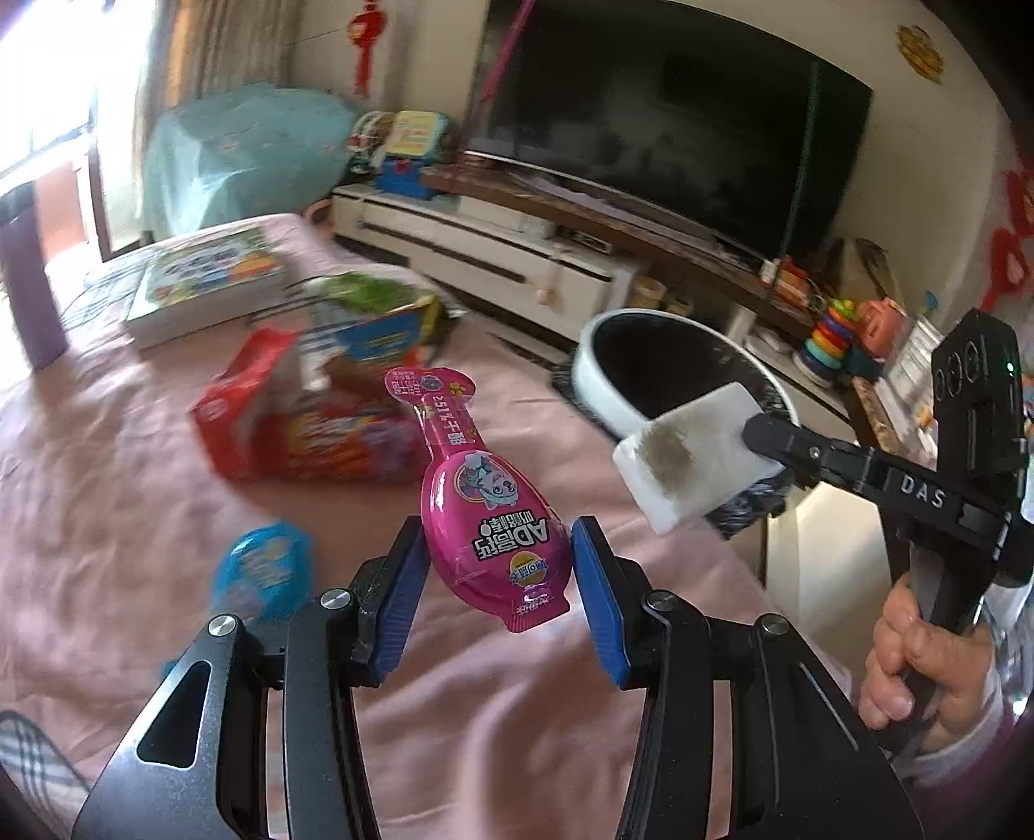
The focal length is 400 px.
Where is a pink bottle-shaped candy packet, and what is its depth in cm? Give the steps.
Location: (485, 511)
Endpoints: (420, 509), (529, 482)
Span in pixels = sqrt((529 - 420)^2 + (509 - 482)^2) = 112 px
Actual span: about 3.4 cm
Distance = focal length * actual span / span in pixels = 400 * 3.4 / 112 = 12.1 cm
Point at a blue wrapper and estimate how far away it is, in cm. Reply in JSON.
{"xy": [262, 569], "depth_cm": 14.0}
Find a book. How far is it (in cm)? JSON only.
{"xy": [207, 277], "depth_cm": 27.7}
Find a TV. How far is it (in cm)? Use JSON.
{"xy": [666, 122], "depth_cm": 81.8}
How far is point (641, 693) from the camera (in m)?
0.139
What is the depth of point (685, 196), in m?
0.921
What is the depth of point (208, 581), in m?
0.139
